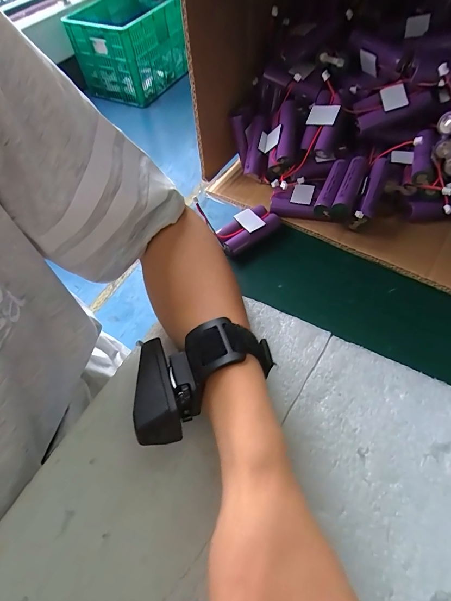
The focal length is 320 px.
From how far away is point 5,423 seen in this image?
22.6 centimetres

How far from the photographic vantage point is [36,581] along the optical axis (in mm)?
192

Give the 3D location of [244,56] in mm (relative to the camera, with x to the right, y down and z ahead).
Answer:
(22, -280, 371)

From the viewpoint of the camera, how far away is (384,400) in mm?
237

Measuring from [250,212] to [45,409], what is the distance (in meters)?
0.266

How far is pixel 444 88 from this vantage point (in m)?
0.300

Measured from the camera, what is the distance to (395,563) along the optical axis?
0.187 meters

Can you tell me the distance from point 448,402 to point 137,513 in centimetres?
22.8

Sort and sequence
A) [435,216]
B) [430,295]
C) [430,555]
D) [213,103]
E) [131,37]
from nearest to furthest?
[430,555] → [430,295] → [435,216] → [213,103] → [131,37]

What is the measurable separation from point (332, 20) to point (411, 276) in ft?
0.958

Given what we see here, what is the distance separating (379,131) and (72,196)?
30.7 cm

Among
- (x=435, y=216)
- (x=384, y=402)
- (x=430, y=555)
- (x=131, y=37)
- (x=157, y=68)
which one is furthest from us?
(x=157, y=68)

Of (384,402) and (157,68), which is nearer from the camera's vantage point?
(384,402)

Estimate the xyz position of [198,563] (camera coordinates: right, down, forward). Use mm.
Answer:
(-16, 158, 194)

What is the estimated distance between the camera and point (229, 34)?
0.383 metres

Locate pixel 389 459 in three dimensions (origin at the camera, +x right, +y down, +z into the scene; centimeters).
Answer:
(10.9, 10.6, 21.5)

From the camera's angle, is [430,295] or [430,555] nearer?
[430,555]

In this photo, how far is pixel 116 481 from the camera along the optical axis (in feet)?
0.714

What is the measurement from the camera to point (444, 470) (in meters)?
0.208

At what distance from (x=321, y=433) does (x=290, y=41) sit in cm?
40.4

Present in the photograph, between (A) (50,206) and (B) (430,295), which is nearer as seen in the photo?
(A) (50,206)

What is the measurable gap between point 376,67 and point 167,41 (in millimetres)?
2180

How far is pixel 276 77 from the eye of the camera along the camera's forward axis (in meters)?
0.356
